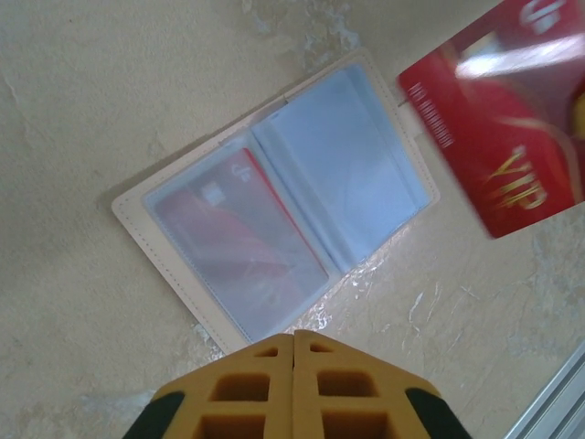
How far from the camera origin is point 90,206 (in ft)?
0.526

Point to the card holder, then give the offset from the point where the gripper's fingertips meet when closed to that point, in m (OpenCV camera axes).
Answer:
[155, 238], offset (-0.065, -0.024, 0.077)

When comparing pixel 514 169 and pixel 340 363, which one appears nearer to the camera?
pixel 340 363

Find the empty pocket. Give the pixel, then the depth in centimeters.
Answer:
(343, 169), 20.4 centimeters

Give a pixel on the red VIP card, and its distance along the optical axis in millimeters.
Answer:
[512, 128], 125 millimeters

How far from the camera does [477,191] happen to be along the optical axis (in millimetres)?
140

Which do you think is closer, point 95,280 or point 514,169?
point 514,169

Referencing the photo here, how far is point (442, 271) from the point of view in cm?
23.8

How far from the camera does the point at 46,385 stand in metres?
0.157

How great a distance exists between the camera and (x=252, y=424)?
0.060m

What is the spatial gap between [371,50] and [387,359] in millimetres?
190

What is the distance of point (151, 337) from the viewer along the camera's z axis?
17.3 cm

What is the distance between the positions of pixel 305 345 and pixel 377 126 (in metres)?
0.158

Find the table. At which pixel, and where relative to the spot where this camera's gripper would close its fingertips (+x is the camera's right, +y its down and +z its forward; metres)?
[82,91], offset (-0.092, -0.090, 0.063)

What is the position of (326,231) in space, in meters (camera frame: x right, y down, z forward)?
(0.022, 0.008, 0.203)

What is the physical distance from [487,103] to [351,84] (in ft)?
0.311

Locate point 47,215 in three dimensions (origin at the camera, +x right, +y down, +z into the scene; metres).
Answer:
(-0.106, -0.001, 0.154)

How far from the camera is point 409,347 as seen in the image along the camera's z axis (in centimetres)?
23.1

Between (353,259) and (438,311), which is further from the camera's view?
(438,311)

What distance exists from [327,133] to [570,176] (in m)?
0.112

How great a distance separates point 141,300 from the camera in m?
0.170
